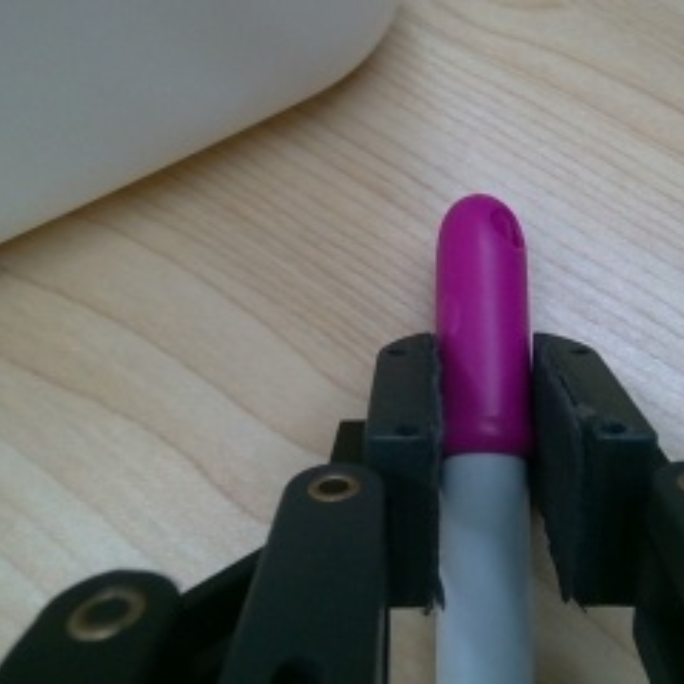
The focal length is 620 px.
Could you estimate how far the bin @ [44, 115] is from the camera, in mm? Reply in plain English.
The bin @ [44, 115] appears at a camera distance of 92 mm.
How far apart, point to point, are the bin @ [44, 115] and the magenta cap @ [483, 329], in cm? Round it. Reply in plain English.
The actual distance between the bin @ [44, 115] and the magenta cap @ [483, 329] is close to 7 cm.
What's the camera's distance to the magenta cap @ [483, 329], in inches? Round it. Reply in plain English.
From the lens, the magenta cap @ [483, 329] is about 4 in away.
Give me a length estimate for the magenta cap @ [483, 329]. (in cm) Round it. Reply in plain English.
From one end to the other, the magenta cap @ [483, 329] is roughly 4 cm.
